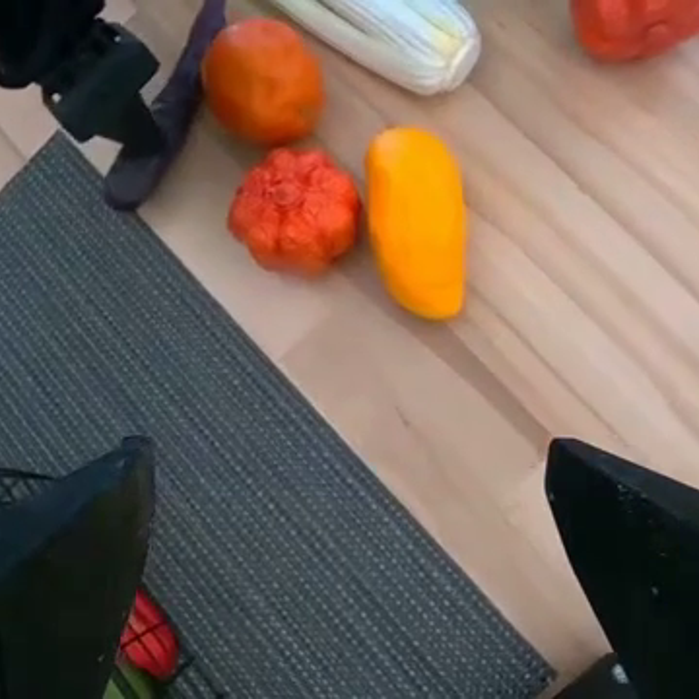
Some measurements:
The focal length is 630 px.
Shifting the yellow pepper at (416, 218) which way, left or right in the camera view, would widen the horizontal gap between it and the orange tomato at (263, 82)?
Right
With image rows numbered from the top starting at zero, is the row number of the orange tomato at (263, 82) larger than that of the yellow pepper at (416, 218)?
No
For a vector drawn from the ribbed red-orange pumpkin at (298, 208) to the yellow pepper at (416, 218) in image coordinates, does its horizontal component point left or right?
Right
